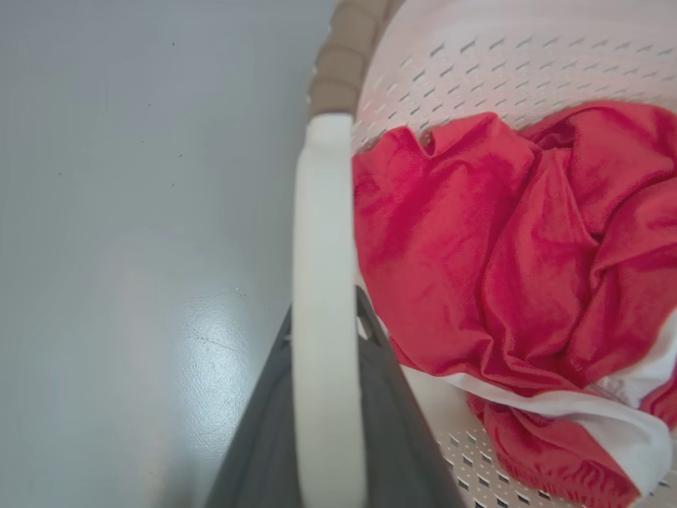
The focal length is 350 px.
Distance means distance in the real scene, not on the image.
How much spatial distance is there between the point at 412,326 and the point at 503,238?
60mm

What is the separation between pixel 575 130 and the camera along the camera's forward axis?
165 millimetres

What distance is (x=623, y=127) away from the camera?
0.163m

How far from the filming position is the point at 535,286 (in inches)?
6.21

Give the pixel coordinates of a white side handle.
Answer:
(323, 233)

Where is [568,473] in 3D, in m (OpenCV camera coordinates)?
(0.100, 0.095, 0.142)

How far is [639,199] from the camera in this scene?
0.151 metres

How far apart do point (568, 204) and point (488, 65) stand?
0.072m

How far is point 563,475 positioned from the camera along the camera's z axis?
0.468ft

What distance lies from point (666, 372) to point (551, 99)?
5.23 inches

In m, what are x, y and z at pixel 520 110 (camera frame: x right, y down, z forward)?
(0.090, -0.071, 0.172)

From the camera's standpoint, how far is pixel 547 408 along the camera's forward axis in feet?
0.469

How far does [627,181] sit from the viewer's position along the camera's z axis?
0.510 feet

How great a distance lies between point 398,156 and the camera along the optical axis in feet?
0.519

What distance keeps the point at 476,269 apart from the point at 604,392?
3.01 inches
